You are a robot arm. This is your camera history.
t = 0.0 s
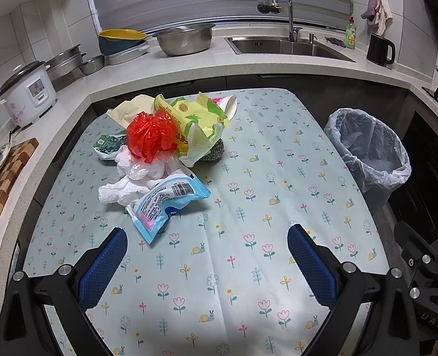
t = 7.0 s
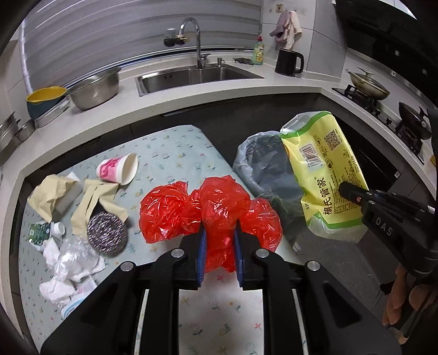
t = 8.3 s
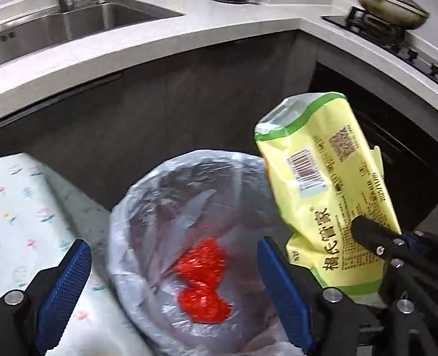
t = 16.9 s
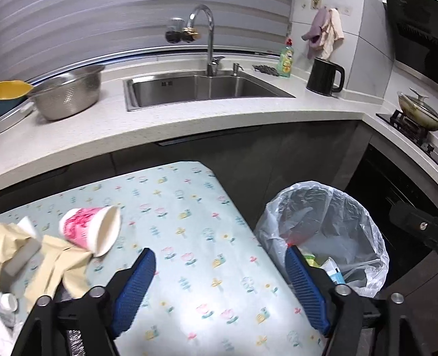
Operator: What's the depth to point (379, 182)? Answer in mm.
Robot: 786 mm.
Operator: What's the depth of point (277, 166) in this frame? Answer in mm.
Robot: 737 mm.
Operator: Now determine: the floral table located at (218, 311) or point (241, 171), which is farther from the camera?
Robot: Point (241, 171).
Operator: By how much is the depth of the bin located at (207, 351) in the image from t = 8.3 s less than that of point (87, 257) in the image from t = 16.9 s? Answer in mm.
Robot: 43 mm.
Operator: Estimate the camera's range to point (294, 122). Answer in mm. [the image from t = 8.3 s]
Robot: 220 mm.
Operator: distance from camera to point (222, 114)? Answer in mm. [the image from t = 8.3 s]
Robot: 775 mm.
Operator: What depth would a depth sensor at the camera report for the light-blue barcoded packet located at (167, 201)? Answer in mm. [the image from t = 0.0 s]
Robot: 277 mm.
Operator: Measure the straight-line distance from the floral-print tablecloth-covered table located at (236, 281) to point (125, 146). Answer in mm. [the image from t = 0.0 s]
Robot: 315 mm.
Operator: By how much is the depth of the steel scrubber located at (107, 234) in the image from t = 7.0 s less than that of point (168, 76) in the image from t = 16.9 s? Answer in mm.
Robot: 615 mm.
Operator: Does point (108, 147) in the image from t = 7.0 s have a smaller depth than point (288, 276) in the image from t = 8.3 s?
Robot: No.
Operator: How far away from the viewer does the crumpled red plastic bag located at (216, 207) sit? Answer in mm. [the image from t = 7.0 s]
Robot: 112 mm.
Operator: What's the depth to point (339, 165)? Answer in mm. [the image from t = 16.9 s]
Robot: 988 mm.
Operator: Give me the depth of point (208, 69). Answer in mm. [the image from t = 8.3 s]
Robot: 612 mm.
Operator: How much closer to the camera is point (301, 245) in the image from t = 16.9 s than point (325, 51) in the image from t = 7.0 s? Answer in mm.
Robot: 238 mm.
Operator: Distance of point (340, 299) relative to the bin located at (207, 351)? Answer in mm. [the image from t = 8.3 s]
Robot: 160 mm.
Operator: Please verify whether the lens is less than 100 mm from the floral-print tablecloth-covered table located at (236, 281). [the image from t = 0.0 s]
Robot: No.
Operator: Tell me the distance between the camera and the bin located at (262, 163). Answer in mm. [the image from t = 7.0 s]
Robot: 527 mm.
